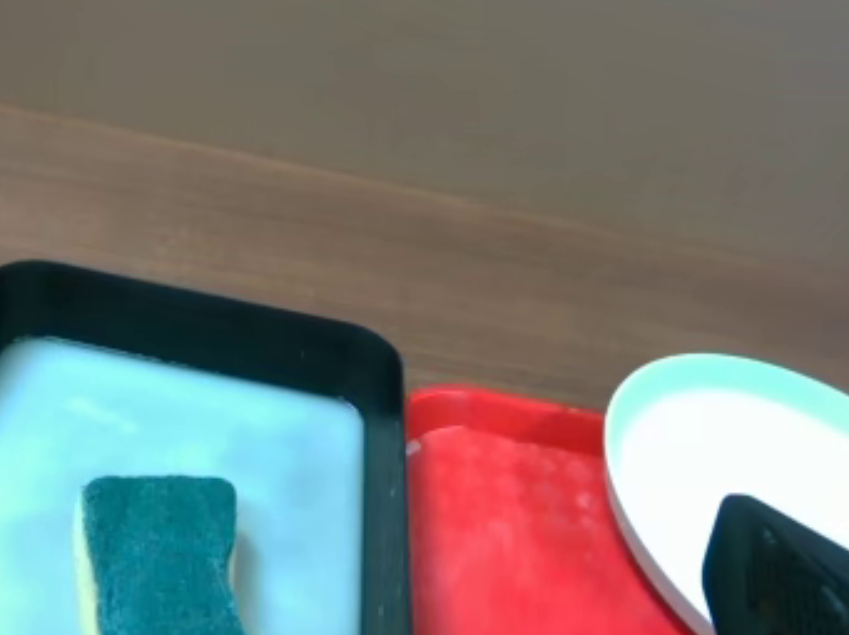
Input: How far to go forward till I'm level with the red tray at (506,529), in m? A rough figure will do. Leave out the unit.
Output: 0.18
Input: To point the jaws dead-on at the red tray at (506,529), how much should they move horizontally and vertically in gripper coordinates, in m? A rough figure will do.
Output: right 0.08, down 0.18
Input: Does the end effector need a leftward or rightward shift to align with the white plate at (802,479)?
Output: right
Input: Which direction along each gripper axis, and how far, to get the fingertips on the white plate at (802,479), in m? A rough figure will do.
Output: right 0.24, down 0.19, forward 0.23
